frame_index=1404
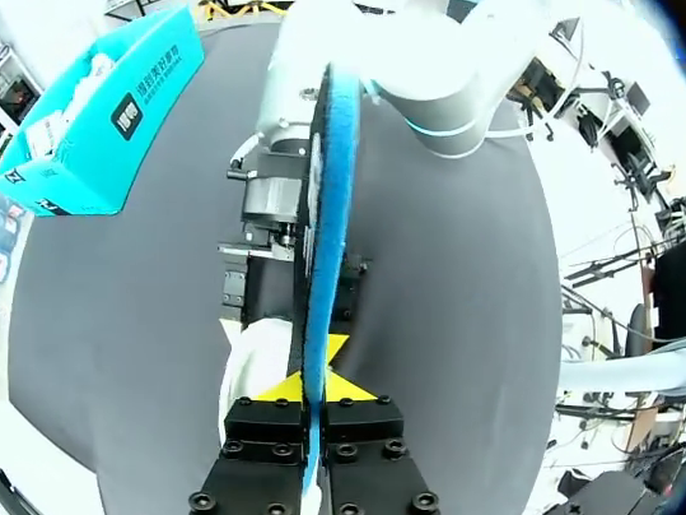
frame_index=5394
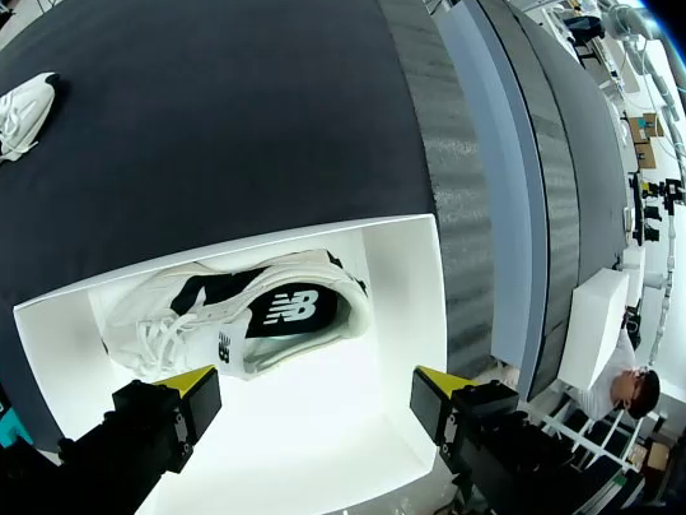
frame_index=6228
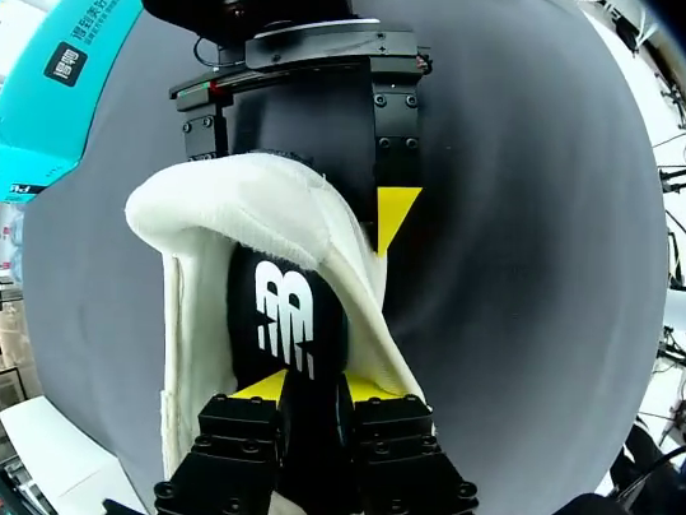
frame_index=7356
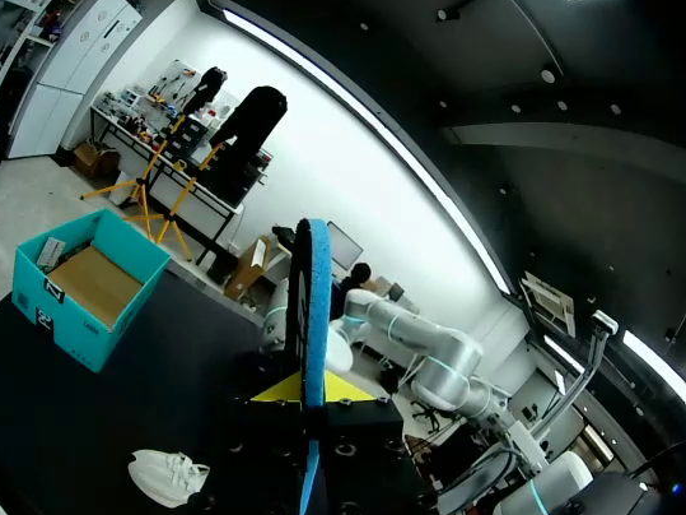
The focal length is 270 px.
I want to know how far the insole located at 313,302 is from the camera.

About 87 mm.

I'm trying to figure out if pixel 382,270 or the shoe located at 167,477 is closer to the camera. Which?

The shoe located at 167,477.

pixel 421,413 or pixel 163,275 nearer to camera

Pixel 163,275.

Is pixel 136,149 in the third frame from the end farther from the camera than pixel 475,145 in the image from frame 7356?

No.

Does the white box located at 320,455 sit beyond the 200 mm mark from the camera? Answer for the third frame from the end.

Yes.

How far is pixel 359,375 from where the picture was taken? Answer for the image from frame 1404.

About 263 mm.

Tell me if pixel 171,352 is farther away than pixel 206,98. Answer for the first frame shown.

No.

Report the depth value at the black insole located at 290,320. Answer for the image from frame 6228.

About 126 mm.

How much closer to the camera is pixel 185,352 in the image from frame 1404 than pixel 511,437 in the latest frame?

338 mm.

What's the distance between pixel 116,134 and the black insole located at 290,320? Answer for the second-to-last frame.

About 269 mm.

